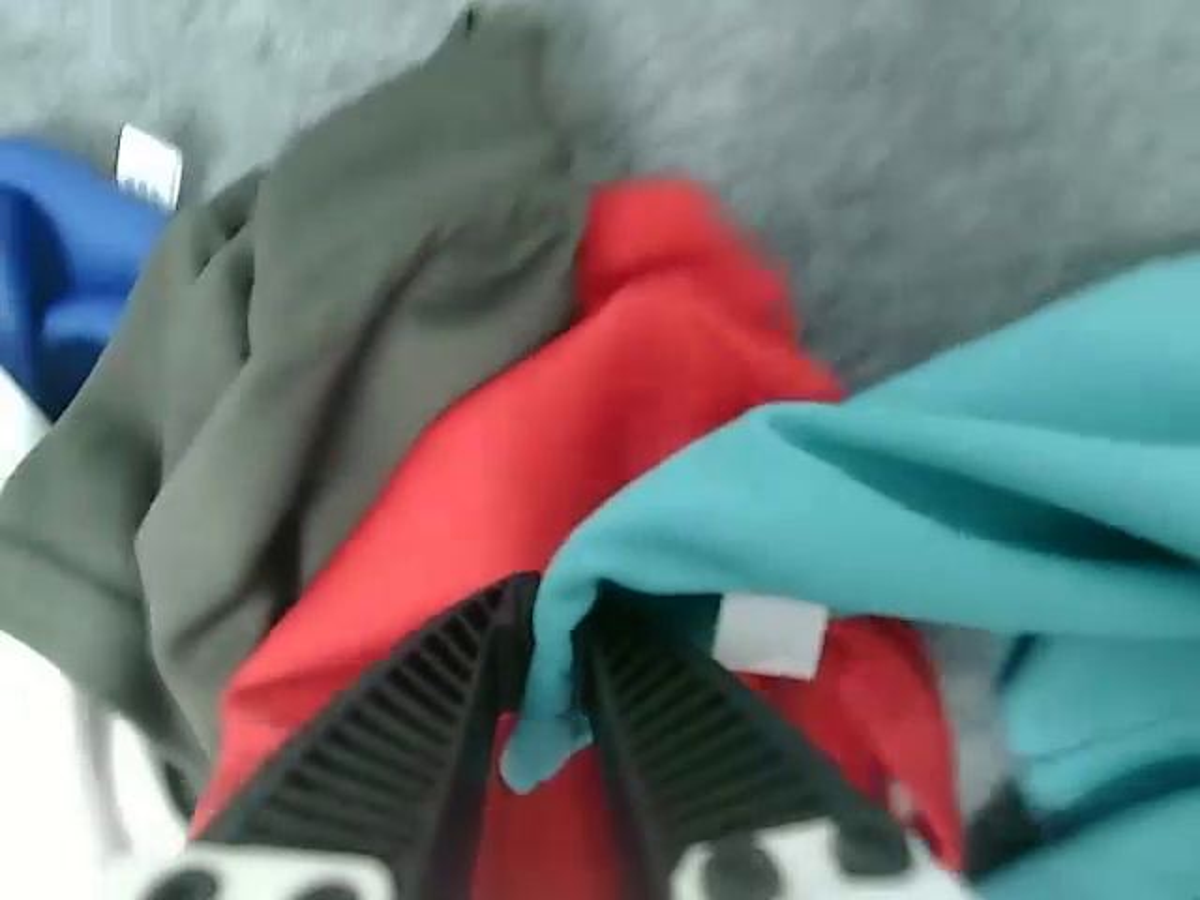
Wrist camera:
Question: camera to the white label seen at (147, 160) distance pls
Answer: about 192 mm

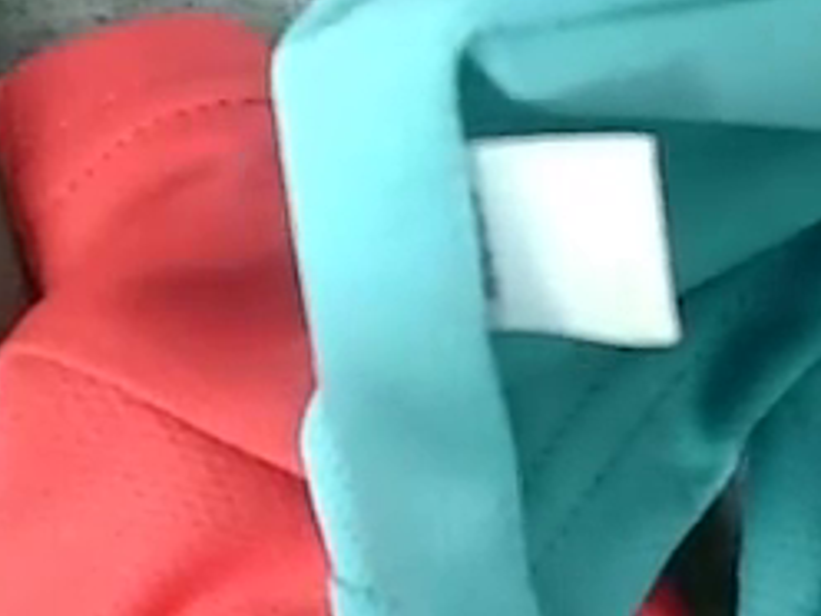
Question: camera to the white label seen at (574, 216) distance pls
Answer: about 102 mm

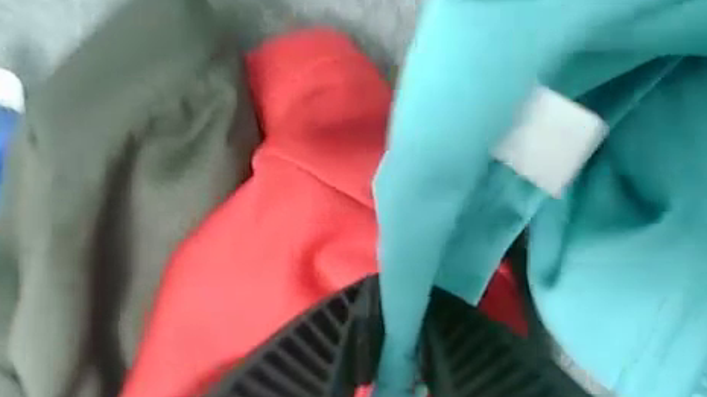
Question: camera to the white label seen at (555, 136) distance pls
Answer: about 99 mm

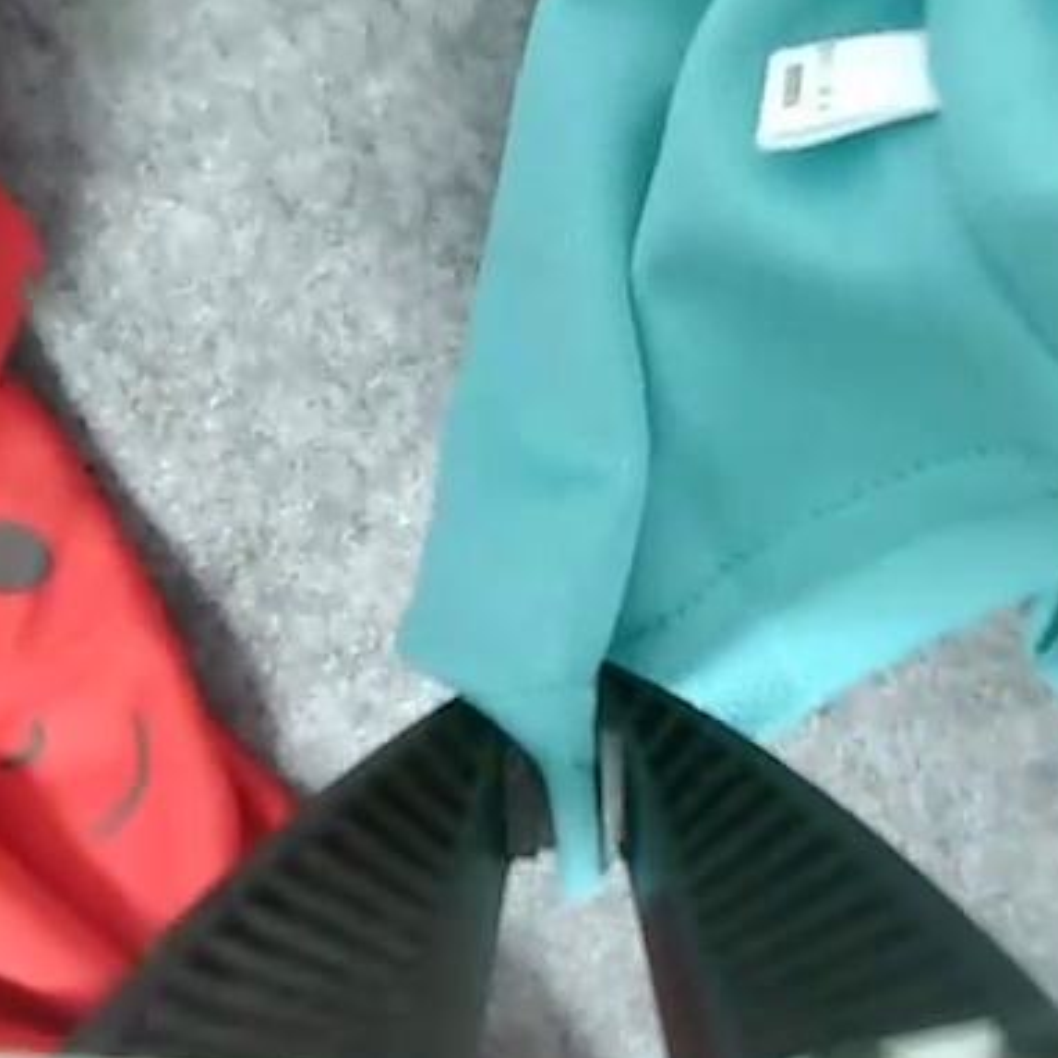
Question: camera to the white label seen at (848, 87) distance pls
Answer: about 129 mm

